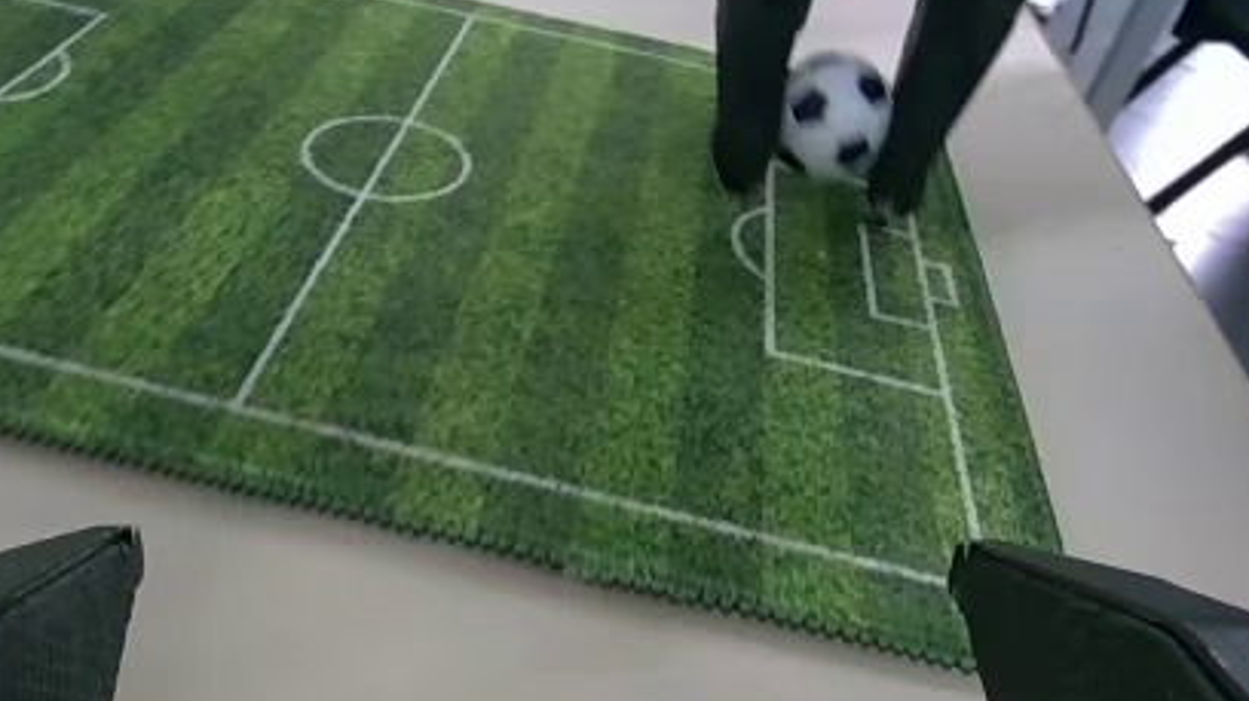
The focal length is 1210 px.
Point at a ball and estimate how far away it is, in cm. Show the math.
Position in the image: (828, 117)
Edges: (824, 178), (845, 54)
Size in pixels = √((845 − 824)² + (178 − 54)²) = 126 px
Real size ≈ 2.3 cm
Distance from the camera = focal length × real size / size in pixels = 1210 × 2.3 / 126 = 22.1 cm
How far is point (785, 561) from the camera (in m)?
0.166
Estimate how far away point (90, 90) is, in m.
0.248
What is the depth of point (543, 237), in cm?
22.7
